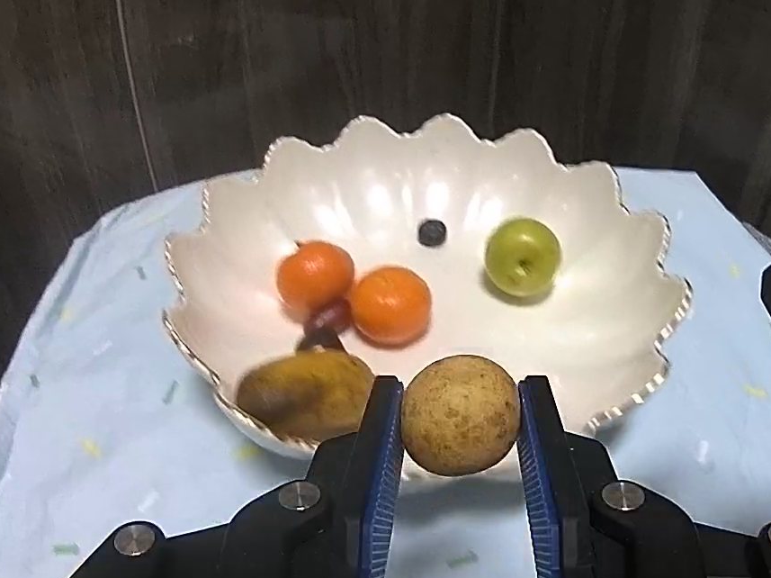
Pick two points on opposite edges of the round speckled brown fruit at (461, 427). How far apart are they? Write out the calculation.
True size ≈ 2.5 cm
Edge pixels: (461, 355), (461, 476)
Size in the image = 476 - 355 = 121 px
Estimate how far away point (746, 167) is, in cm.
47.7
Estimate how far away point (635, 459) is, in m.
0.265
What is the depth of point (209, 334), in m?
0.259
